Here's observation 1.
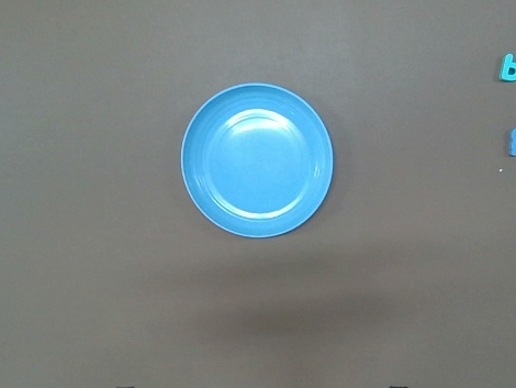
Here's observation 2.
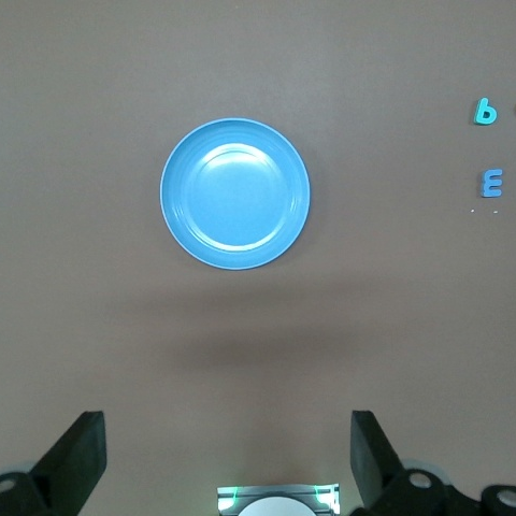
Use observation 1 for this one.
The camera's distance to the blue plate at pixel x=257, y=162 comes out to 56.9 cm.
